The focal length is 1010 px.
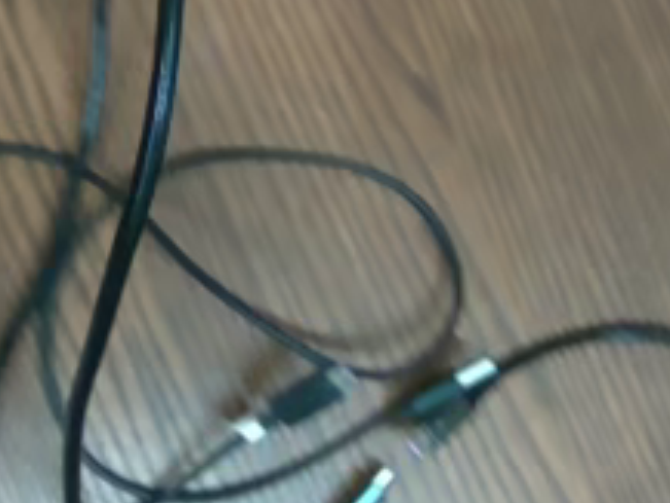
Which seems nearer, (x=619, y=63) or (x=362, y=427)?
(x=362, y=427)

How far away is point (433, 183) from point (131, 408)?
5.24 inches

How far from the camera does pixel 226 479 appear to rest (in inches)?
13.21

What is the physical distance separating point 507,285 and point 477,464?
0.213 ft

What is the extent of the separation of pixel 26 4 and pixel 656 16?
0.231m

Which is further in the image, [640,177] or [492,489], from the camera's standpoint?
[640,177]

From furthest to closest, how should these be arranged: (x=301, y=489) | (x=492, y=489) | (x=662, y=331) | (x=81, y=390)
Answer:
(x=662, y=331) → (x=492, y=489) → (x=301, y=489) → (x=81, y=390)

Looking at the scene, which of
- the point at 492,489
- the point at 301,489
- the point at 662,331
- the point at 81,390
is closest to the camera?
the point at 81,390

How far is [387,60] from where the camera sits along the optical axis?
36.8cm

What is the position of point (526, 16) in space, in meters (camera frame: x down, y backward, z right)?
(-0.084, -0.387, 0.066)

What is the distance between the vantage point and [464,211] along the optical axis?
0.372 m

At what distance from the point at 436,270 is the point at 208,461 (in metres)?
0.105

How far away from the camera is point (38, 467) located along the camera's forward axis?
0.316 metres

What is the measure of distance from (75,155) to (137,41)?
4.5 centimetres

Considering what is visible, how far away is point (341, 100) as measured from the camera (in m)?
0.361

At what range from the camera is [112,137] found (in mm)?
333

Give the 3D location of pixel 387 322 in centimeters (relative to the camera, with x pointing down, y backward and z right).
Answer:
(2.5, -35.9, 1.7)

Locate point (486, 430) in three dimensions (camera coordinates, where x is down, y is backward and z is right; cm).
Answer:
(6.4, -36.8, 5.2)

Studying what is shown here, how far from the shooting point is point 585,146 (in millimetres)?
390

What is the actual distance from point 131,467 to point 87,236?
79 millimetres

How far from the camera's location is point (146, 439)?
1.076 ft

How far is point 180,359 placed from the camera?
1.097ft
